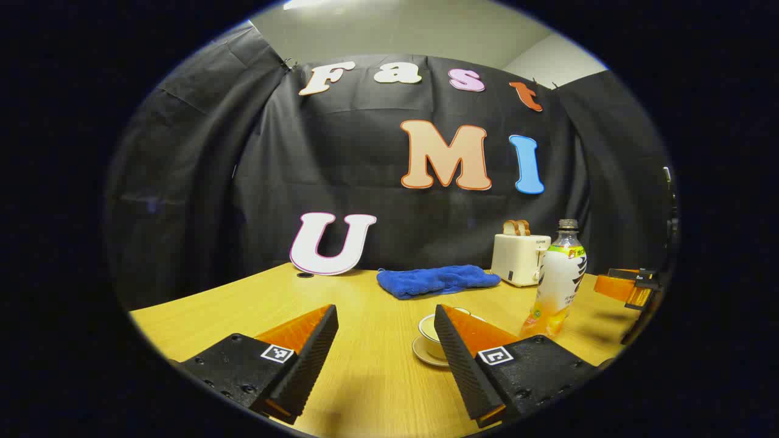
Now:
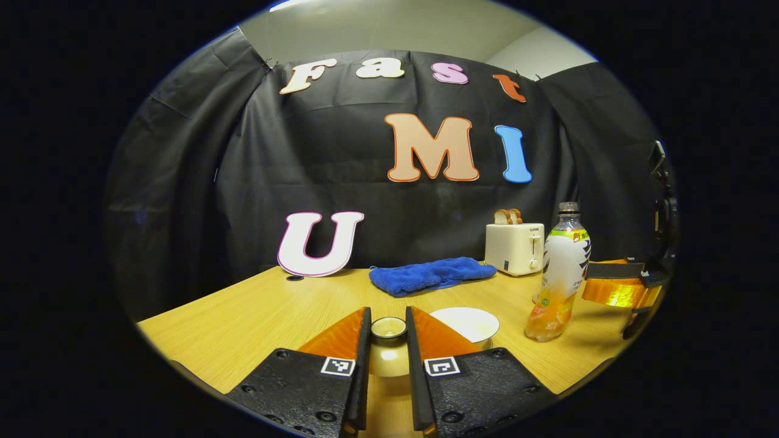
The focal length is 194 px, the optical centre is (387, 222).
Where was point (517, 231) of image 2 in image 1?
[524, 242]
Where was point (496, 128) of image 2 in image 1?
[511, 137]
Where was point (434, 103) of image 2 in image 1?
[450, 110]
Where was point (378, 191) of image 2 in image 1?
[391, 196]
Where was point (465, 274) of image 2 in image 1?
[470, 282]
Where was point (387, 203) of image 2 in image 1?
[400, 208]
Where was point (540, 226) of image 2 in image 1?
[547, 239]
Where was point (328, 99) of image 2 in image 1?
[346, 102]
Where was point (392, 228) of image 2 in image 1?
[402, 232]
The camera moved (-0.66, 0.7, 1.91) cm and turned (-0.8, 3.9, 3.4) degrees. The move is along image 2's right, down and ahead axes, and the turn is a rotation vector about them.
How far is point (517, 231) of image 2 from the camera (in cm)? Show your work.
Same point in image 1: (524, 242)
Lens distortion: too large to triangulate
Depth ≈ 44.0 cm
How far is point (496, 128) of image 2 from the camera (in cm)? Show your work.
Same point in image 1: (511, 137)
Lens distortion: too large to triangulate
Depth ≈ 68.1 cm
